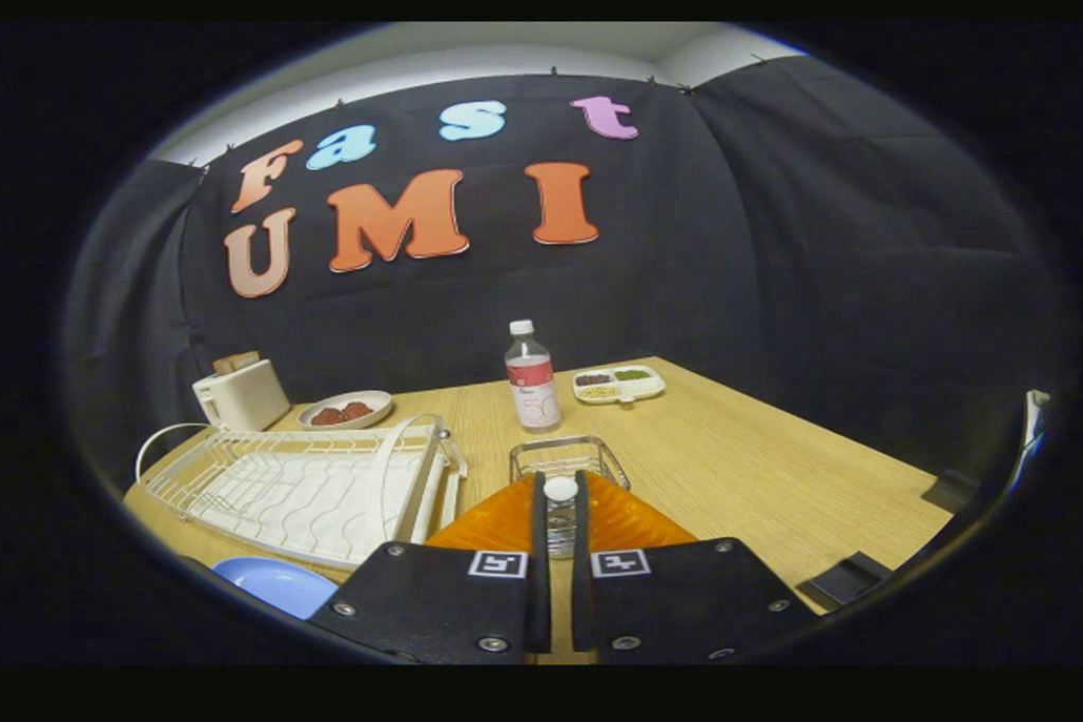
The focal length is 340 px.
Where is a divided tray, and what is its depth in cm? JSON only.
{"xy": [614, 377], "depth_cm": 61.7}
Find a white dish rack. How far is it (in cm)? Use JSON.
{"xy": [299, 486], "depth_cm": 32.1}
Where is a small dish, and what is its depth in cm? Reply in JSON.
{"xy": [346, 410], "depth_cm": 58.8}
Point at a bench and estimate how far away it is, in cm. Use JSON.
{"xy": [761, 459], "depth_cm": 28.6}
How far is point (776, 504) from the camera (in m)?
0.212
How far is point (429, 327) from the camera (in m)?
0.746
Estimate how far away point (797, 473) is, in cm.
24.3
